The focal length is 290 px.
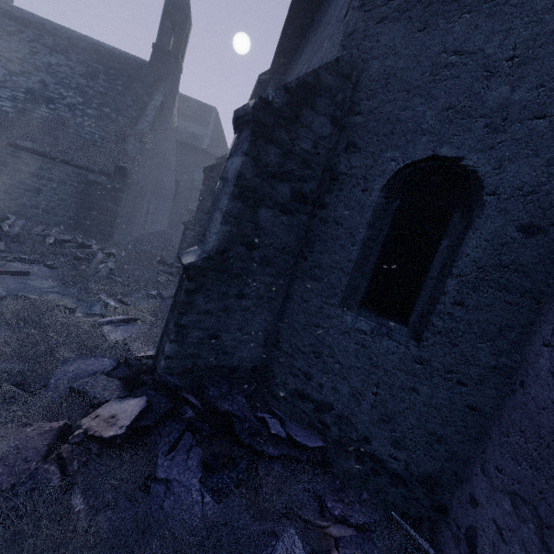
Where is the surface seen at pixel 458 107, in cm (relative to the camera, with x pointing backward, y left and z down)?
(-300, -184, -172)

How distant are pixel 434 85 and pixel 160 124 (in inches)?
576

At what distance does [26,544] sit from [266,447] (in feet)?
6.65

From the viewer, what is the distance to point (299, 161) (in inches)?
140

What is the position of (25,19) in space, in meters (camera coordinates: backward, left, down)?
(-13.98, 12.06, -12.31)

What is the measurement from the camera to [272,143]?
10.9 feet

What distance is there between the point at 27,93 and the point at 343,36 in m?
13.7

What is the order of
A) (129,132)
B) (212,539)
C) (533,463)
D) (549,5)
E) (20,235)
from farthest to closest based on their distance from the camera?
(129,132) → (20,235) → (549,5) → (212,539) → (533,463)

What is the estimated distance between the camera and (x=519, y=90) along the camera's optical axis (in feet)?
8.90

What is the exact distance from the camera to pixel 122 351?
14.6 feet

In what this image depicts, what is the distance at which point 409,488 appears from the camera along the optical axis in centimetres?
306

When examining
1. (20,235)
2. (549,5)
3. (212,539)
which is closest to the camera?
(212,539)

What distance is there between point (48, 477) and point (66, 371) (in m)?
1.50

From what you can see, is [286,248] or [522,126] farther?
[286,248]

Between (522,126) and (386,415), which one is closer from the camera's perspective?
(522,126)

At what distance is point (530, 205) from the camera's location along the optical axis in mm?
2621

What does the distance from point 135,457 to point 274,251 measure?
259 cm

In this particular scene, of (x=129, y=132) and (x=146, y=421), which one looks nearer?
(x=146, y=421)

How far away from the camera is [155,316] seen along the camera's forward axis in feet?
20.6

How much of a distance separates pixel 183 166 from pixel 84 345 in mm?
23757

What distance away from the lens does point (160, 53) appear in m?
15.1

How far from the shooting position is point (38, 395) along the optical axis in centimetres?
312

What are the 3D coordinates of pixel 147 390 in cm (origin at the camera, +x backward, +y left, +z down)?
(-333, 148, 129)
